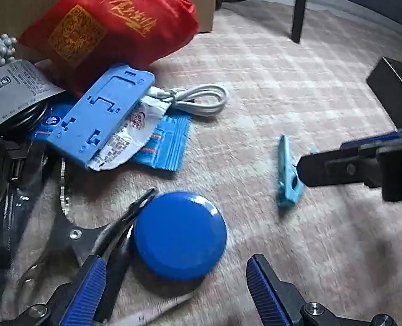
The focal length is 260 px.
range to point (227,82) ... 21 centimetres
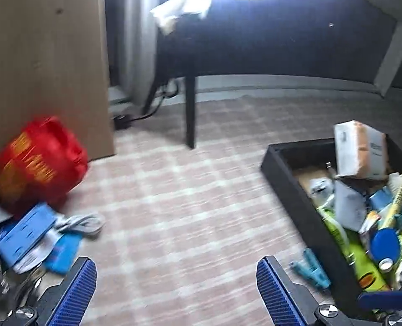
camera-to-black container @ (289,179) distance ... 31 centimetres
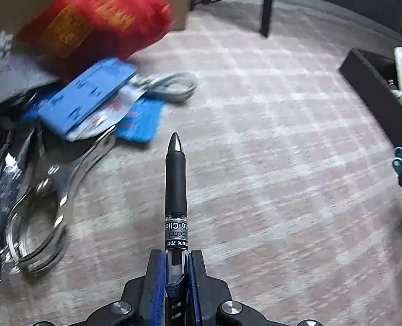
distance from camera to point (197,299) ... 8 centimetres
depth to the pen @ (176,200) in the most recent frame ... 12 centimetres
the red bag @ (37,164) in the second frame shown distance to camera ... 23 centimetres
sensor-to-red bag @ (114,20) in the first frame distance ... 15 centimetres
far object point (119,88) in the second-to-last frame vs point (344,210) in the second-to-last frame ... point (119,88) in the second-to-last frame
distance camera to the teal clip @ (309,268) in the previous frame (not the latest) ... 26 centimetres
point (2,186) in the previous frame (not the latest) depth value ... 22 centimetres
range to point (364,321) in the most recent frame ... 14 centimetres
